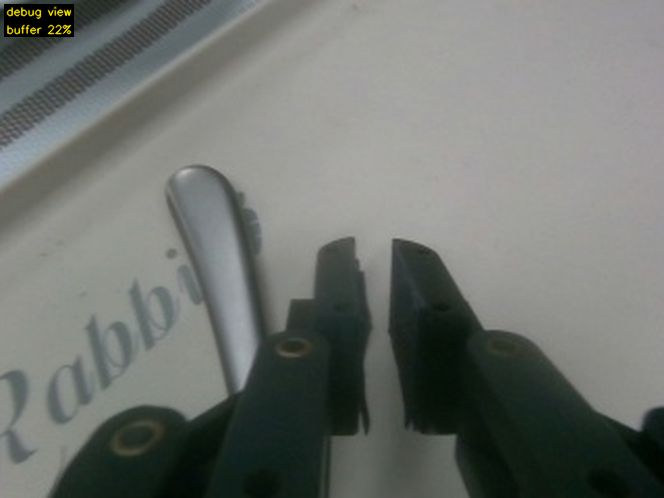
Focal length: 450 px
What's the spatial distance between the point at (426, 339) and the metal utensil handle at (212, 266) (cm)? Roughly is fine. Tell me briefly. It's about 7 cm.
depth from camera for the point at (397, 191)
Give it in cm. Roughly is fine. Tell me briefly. I'd say 14 cm.
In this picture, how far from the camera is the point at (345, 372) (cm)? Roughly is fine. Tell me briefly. Close to 7 cm.
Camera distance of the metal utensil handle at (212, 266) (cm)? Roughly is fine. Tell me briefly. 12 cm from the camera.
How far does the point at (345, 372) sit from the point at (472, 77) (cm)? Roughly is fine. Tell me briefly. It's about 12 cm.
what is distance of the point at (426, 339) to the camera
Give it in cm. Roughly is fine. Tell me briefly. About 7 cm.
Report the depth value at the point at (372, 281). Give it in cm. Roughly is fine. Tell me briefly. It's roughly 12 cm from the lens.
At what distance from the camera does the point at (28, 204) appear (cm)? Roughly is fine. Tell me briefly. Close to 12 cm.
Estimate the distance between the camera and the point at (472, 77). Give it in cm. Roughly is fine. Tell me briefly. That's 15 cm.
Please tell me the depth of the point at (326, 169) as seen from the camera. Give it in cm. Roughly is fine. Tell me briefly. I'd say 14 cm.
